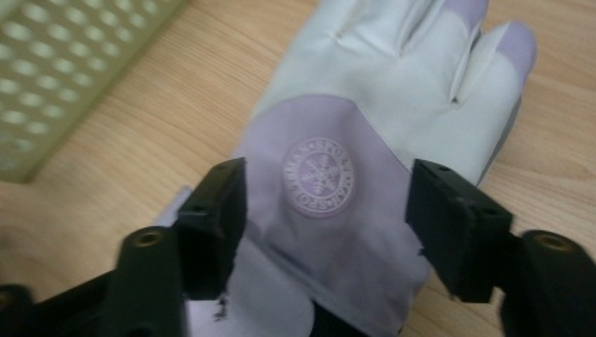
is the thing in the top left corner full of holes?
yes, it's perforated
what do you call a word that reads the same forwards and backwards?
It's called a palindrome.
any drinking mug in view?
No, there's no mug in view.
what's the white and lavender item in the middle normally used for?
covering and protecting a hand
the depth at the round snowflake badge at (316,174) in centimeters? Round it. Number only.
9
